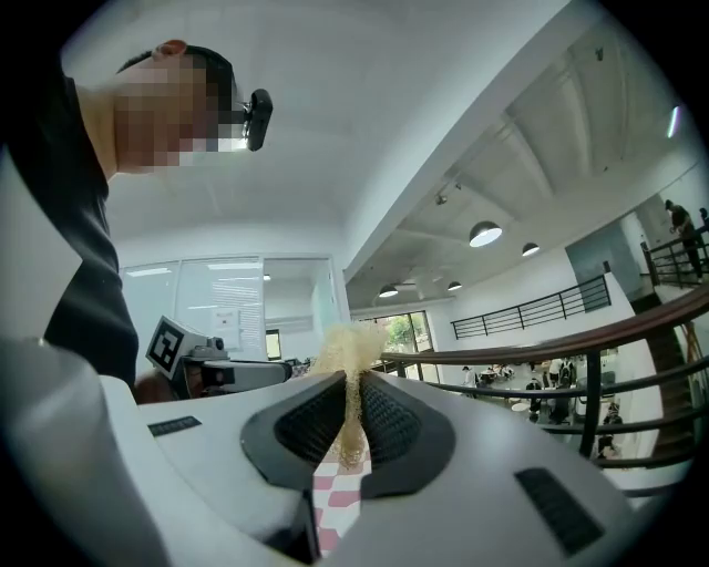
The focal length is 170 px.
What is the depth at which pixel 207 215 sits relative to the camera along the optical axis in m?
1.877

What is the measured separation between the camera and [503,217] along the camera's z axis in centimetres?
353.9

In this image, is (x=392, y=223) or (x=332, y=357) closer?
(x=332, y=357)

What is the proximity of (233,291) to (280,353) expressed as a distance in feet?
8.789

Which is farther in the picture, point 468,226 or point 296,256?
point 468,226

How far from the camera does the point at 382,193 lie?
1.417 metres

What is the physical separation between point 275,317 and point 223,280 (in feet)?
7.721

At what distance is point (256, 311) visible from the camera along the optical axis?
172.6cm

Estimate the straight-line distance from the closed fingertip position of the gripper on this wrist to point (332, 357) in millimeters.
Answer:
18

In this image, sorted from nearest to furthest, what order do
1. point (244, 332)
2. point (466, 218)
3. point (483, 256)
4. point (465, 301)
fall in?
1. point (244, 332)
2. point (466, 218)
3. point (483, 256)
4. point (465, 301)

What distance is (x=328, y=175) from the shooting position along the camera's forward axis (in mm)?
2086

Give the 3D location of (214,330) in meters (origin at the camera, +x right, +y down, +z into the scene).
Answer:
(-1.539, 0.475, 1.468)

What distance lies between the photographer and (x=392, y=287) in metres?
4.339

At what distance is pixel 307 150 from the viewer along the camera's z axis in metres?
1.663

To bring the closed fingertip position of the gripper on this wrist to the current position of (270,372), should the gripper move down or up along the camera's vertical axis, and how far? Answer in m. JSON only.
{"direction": "down", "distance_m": 0.049}

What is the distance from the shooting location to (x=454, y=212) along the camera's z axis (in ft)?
11.264

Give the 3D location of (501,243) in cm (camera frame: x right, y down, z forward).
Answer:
(472.7, -143.0, 425.9)

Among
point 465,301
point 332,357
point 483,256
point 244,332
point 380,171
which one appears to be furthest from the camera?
point 465,301

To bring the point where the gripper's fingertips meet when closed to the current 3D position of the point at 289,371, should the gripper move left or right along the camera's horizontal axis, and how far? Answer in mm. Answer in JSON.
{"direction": "left", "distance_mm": 77}

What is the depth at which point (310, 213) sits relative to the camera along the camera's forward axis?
2497 mm

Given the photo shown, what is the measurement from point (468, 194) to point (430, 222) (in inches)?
42.49

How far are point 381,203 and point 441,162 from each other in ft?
2.122

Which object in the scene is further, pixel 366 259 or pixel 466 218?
pixel 466 218

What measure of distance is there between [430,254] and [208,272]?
549.8 cm

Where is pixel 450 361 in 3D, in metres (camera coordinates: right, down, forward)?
(0.588, 0.460, 0.895)

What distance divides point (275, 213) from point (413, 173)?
2097mm

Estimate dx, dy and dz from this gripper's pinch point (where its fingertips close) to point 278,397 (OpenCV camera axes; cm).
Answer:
(-2.9, -0.2, -4.1)
